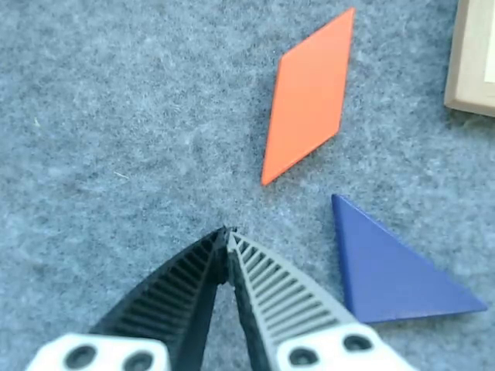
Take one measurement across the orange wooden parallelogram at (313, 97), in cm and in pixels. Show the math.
True span ≈ 2.5 cm
Edge pixels: (274, 91), (342, 102)
Span in the image = √((342 - 274)² + (102 - 91)²) = 69 px
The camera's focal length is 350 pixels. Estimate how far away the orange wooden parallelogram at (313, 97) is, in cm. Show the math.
Depth = focal length · true span / span in the image = 350 · 2.5 / 69 = 12.7 cm
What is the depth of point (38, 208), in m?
0.134
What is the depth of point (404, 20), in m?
0.137
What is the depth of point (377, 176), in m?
0.132
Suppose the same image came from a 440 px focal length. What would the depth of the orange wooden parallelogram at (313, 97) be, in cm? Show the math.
Depth = focal length · true span / span in the image = 440 · 2.5 / 69 = 15.9 cm
